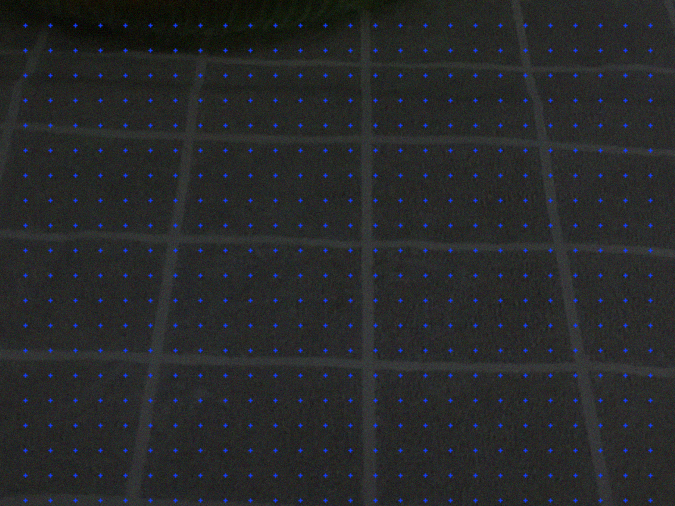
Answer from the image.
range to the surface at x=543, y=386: 27.9 centimeters
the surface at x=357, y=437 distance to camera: 26.7 centimeters
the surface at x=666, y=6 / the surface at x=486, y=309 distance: 15.2 centimeters
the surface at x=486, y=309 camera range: 29.5 centimeters
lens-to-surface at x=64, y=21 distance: 37.5 centimeters
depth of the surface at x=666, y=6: 39.3 centimeters
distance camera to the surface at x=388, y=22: 38.2 centimeters
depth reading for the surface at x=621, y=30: 38.2 centimeters
